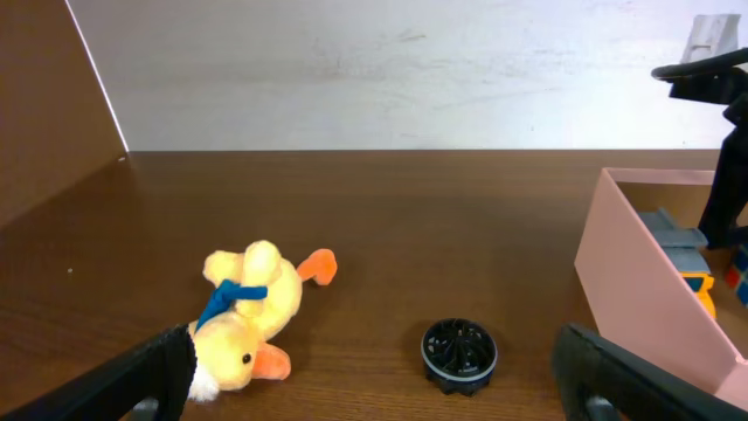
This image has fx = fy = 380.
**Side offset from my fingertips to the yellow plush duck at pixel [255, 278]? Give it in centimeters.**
8.8 to the left

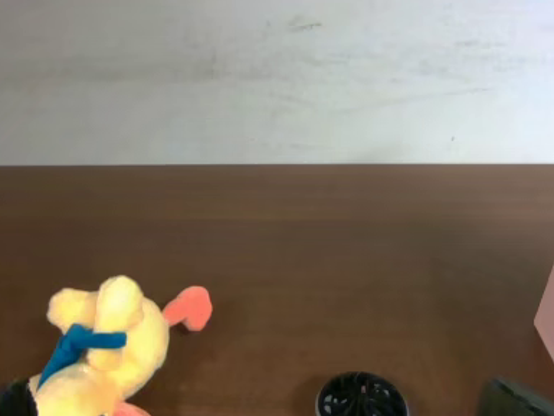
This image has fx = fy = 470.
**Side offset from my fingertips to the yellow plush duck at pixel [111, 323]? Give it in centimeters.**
8.8 to the left

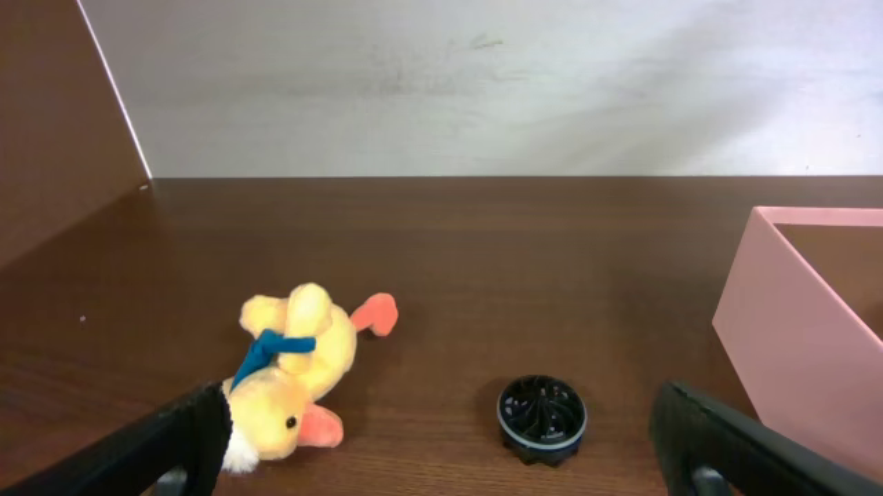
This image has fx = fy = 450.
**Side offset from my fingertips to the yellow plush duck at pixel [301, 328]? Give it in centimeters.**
8.7 to the left

